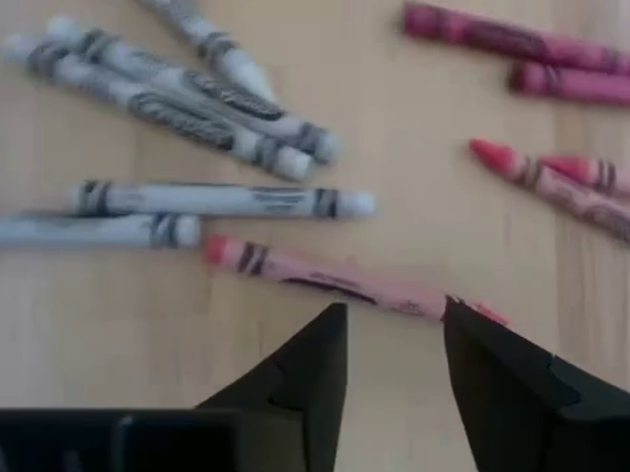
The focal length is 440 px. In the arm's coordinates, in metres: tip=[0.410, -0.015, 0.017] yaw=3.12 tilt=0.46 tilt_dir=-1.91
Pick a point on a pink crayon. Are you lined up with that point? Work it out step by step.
Pink crayon: at (236, 254)
Where the gripper would land: (385, 311)
Error right in the picture ≈ -0.043 m
Error up in the picture ≈ 0.017 m
Picture right, in the arm's axes = (cos(yaw), sin(yaw)) = (cos(3.12), sin(3.12)) = (-1.000, 0.022)
Picture up, in the arm's axes = (-sin(yaw), cos(yaw)) = (-0.022, -1.000)
Move = error right · picture right + error up · picture up = -0.043 · (-1.000, 0.022) + 0.017 · (-0.022, -1.000) = (0.043, -0.018) m
Target = tip + move = (0.410, -0.015) + (0.043, -0.018) = (0.453, -0.033) m
Distance to move = √(0.043² + (-0.018)²) = 0.047 m
Lined up (within 0.02 m)? 0.047 ≥ 0.02, so no
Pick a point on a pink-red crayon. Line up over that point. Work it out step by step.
Pink-red crayon: at (537, 79)
Where the gripper would land: (385, 311)
Error right in the picture ≈ 0.047 m
Error up in the picture ≈ 0.072 m
Picture right, in the arm's axes = (cos(yaw), sin(yaw)) = (cos(3.12), sin(3.12)) = (-1.000, 0.022)
Picture up, in the arm's axes = (-sin(yaw), cos(yaw)) = (-0.022, -1.000)
Move = error right · picture right + error up · picture up = 0.047 · (-1.000, 0.022) + 0.072 · (-0.022, -1.000) = (-0.049, -0.071) m
Target = tip + move = (0.410, -0.015) + (-0.049, -0.071) = (0.361, -0.086) m
Distance to move = √((-0.049)² + (-0.071)²) = 0.086 m
Lined up already (within 0.02 m)? 0.086 ≥ 0.02, so no
